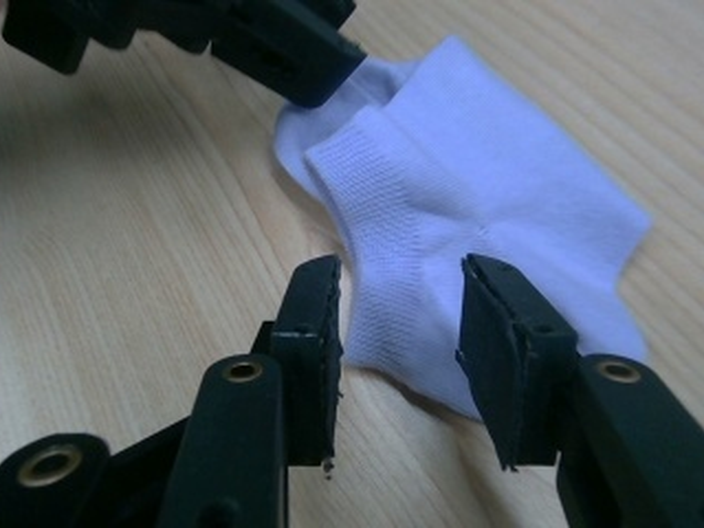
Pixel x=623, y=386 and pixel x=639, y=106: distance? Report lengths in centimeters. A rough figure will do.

14

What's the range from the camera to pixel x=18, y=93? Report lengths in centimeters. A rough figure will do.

18

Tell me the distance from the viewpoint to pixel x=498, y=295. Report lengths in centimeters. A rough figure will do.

8

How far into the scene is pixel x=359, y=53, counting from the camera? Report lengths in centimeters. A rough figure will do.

13

